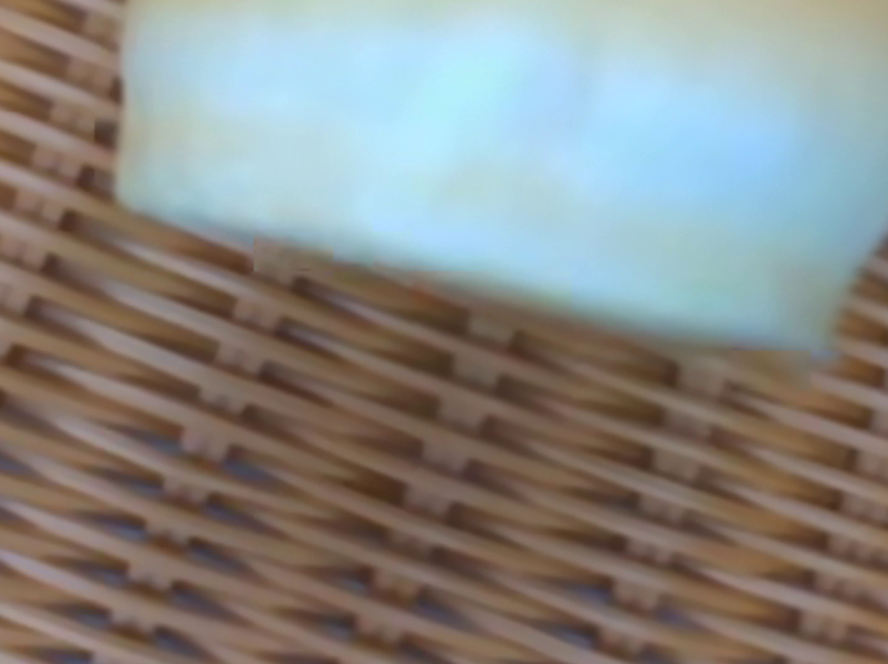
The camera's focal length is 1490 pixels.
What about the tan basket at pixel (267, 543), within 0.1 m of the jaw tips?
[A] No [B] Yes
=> B
